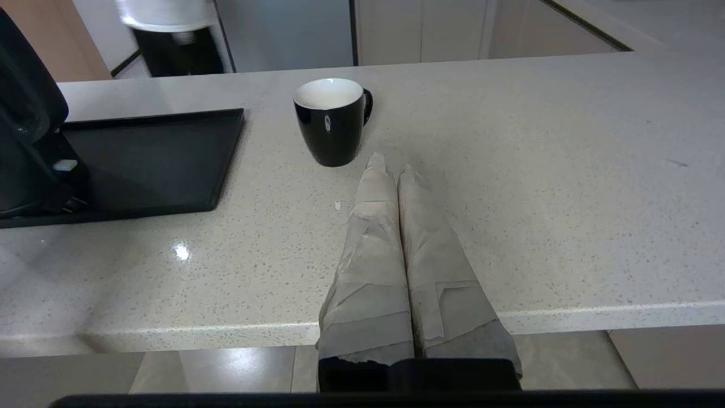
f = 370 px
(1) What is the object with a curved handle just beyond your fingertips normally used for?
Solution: It is normally used for drinking hot drinks such as coffee or tea.
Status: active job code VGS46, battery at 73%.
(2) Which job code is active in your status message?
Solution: VGS46
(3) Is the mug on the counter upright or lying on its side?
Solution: Upright
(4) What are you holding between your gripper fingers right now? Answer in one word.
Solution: Nothing
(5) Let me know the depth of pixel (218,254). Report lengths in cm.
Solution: 39.9 cm
